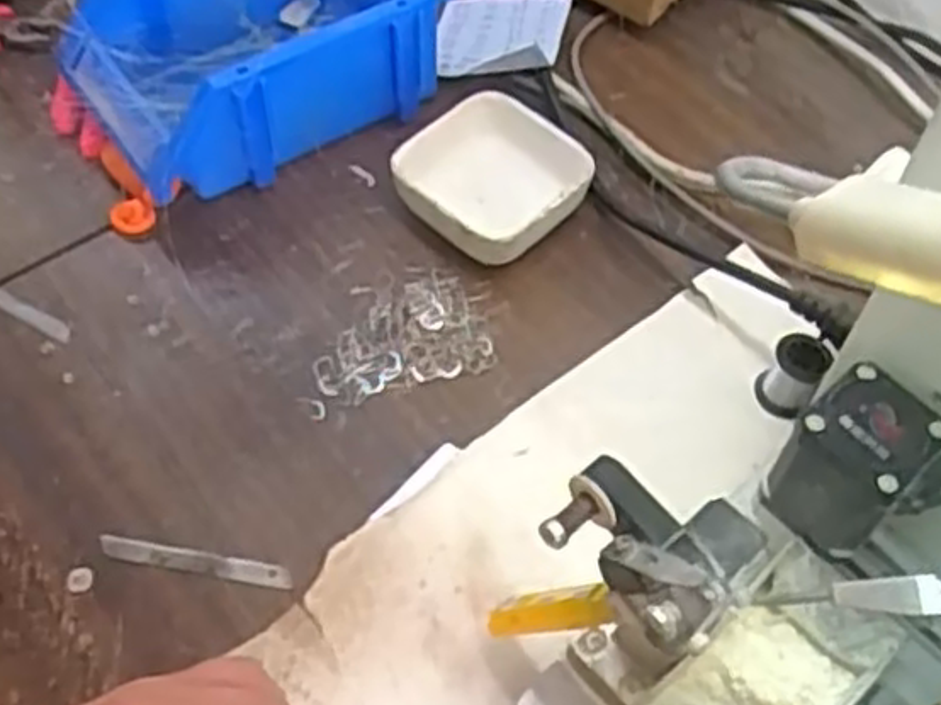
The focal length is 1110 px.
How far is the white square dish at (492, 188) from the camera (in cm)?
57.1
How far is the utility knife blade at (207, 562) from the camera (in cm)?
46.1
